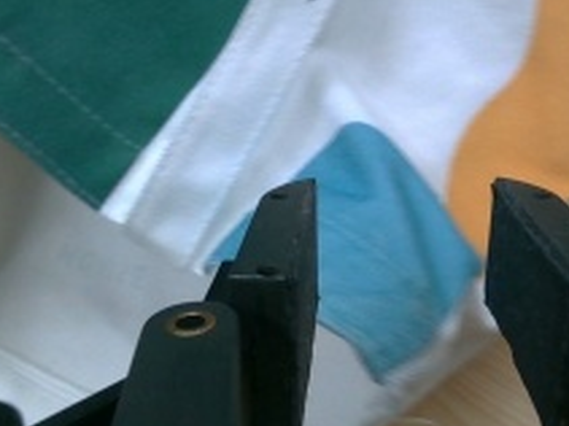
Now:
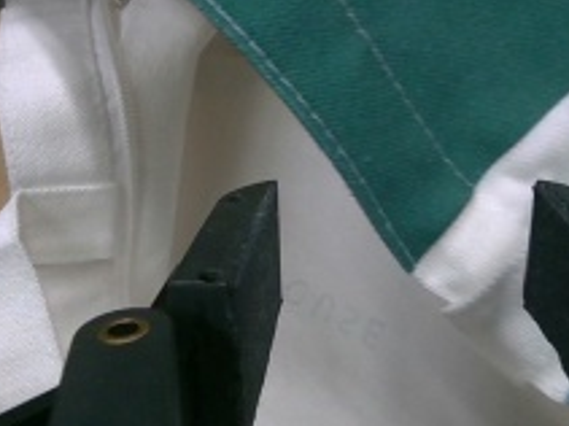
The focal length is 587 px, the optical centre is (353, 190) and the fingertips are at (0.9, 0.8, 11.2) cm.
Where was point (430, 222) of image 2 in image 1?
[106, 175]
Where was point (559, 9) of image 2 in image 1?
[182, 22]
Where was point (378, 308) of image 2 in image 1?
[139, 258]
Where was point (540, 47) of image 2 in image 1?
[177, 49]
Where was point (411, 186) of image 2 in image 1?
[86, 153]
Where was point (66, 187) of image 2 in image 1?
out of view
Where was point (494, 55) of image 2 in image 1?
[146, 60]
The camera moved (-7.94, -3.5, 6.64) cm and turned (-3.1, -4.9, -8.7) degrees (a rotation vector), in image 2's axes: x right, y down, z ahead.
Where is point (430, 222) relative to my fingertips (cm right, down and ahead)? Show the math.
In image 1: (106, 175)
Lens distortion: small
With the camera's turn undone = (106, 175) rotated by (3.1, 4.9, 8.7) degrees = (169, 112)
Parallax in x = 169 − 430 = -261 px
Pixels from centre = 169 − 353 = -184 px
Depth = (focal length × move right − pixels from centre × move ahead) ÷ parallax = (587 × (-7.94) − (-184) × 6.64) ÷ (-261) = (-4660.78 − (-1221.76)) ÷ (-261) = -3439.02 ÷ (-261) = 13.2 cm
Right of the camera = (x − centre x) × depth ÷ focal length = (430 − 353) × 13.2 ÷ 587 = 1.7 cm
Down from the camera = (y − centre y) × depth ÷ focal length = (222 − 190) × 13.2 ÷ 587 = 0.7 cm
Offset = (right, down, depth) − fingertips = (1.7, 0.7, 13.2) − (0.9, 0.8, 11.2) = (0.8, -0.1, 2.0) cm
Between the fingers? no
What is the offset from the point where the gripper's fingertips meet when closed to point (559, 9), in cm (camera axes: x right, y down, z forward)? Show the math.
In image 1: (182, 22)
Lens distortion: small
With the camera's turn undone = (182, 22) rotated by (3.1, 4.9, 8.7) degrees = (262, -30)
Parallax in x = 262 − 559 = -297 px
Pixels from centre = 262 − 353 = -91 px
Depth = (focal length × move right − pixels from centre × move ahead) ÷ parallax = (587 × (-7.94) − (-91) × 6.64) ÷ (-297) = (-4660.78 − (-604.24)) ÷ (-297) = -4056.54 ÷ (-297) = 13.7 cm
Right of the camera = (x − centre x) × depth ÷ focal length = (559 − 353) × 13.7 ÷ 587 = 4.8 cm
Down from the camera = (y − centre y) × depth ÷ focal length = (9 − 190) × 13.7 ÷ 587 = -4.2 cm
Offset = (right, down, depth) − fingertips = (4.8, -4.2, 13.7) − (0.9, 0.8, 11.2) = (3.9, -5.0, 2.5) cm
Between the fingers? no
